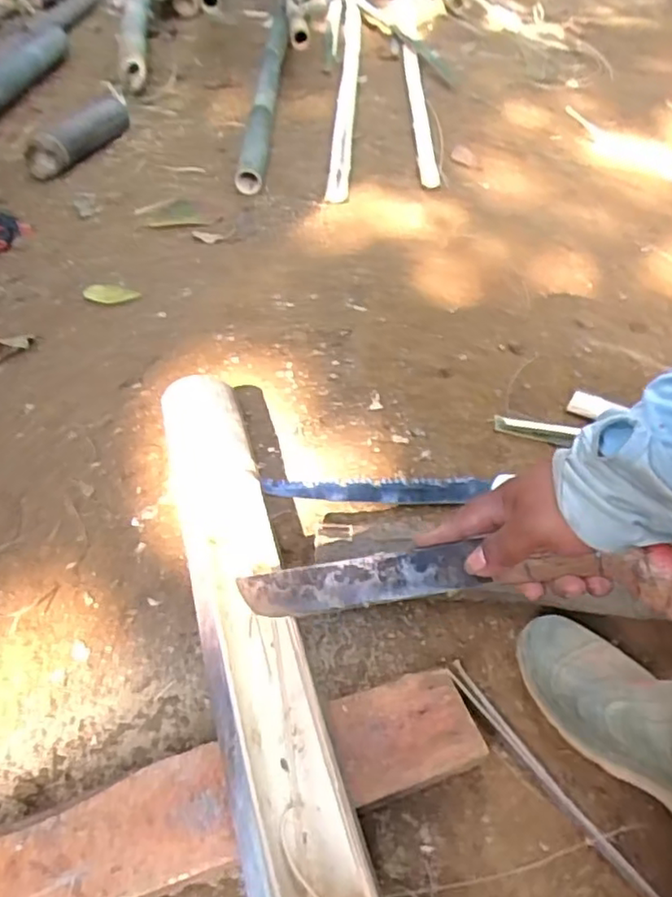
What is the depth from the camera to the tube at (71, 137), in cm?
150.9
